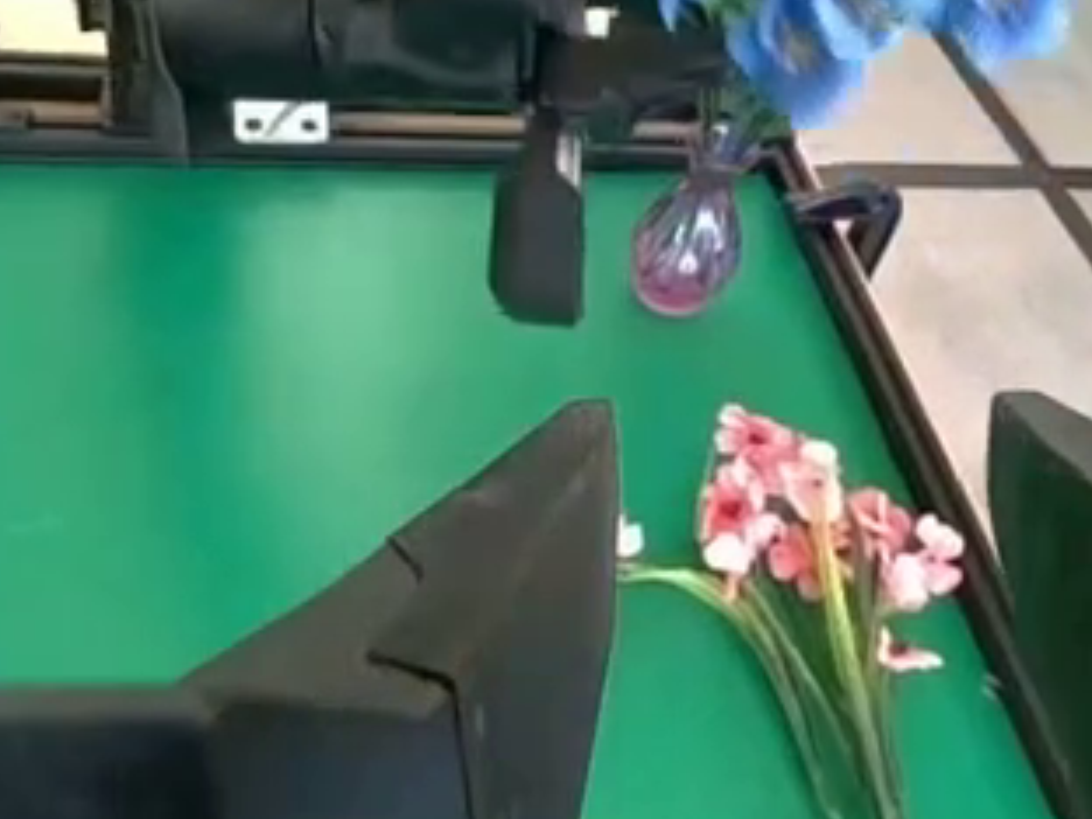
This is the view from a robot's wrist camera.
Q1. Not the length, the width: how wide is the small purple vase?
A1. about 5.3 centimetres

